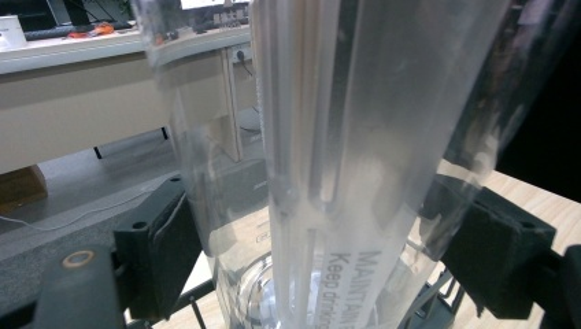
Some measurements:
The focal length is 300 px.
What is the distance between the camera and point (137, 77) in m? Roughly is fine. about 1.3 m
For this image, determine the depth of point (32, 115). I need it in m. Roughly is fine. about 1.1 m
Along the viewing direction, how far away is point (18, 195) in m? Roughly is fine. about 1.5 m
